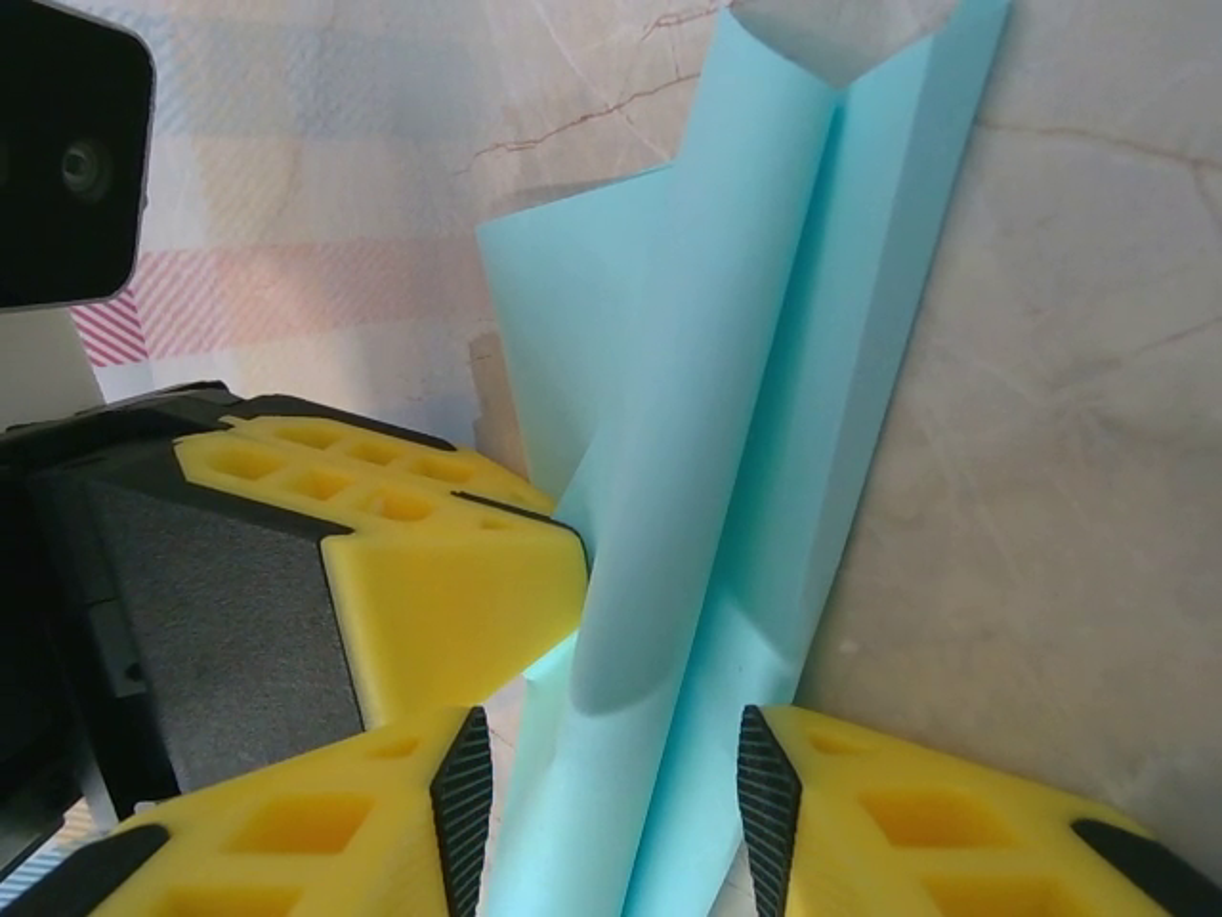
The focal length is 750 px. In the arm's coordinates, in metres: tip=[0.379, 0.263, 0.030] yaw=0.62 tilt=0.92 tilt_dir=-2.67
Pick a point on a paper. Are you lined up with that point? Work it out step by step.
Paper: at (707, 430)
Spot straight below the gripper: (647, 726)
Error right in the image ≈ 0.005 m
Error up in the image ≈ 0.040 m
Image right, in the arm's axes = (cos(yaw), sin(yaw)) = (cos(0.62), sin(0.62)) = (0.814, 0.581)
Image up, in the arm's axes = (-sin(yaw), cos(yaw)) = (-0.581, 0.814)
Move = error right × image right + error up × image up = 0.005 × (0.814, 0.581) + 0.040 × (-0.581, 0.814) = (-0.019, 0.035) m
Goal = tip + move = (0.379, 0.263) + (-0.019, 0.035) = (0.360, 0.298) m
Length of the move = √((-0.019)² + 0.035²) = 0.040 m
Lined up (within 0.02 m)? 0.040 ≥ 0.02, so no
